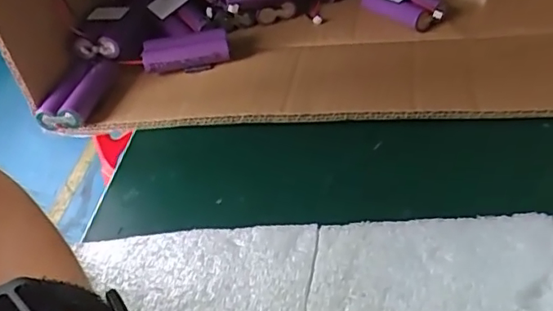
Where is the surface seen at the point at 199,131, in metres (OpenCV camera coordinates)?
(-0.053, -0.016, 0.386)

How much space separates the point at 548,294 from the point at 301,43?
287mm

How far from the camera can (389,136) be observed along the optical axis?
34.7cm

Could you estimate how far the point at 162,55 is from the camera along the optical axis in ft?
1.408

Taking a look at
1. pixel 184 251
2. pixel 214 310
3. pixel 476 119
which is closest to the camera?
pixel 214 310

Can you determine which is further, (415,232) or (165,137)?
(165,137)

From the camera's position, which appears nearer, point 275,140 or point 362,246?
point 362,246

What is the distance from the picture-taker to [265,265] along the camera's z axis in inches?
10.50

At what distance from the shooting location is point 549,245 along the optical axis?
24.6cm

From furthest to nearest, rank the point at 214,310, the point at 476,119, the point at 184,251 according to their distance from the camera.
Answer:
the point at 476,119, the point at 184,251, the point at 214,310

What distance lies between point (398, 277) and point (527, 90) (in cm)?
22.3

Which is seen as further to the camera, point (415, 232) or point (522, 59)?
point (522, 59)

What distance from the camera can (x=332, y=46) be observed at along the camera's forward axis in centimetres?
44.1

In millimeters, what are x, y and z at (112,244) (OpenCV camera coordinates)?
(-88, 48, 305)

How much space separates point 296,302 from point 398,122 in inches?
6.03

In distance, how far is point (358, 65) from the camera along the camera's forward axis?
414 millimetres

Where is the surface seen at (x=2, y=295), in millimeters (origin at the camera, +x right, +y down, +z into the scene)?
(-100, 51, 208)

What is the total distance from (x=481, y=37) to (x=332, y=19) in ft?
0.412

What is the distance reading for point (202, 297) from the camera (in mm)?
260

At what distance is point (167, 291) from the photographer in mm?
268

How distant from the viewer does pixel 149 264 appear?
28.7 centimetres

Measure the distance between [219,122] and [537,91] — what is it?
0.232 metres

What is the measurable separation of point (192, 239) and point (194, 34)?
207 mm
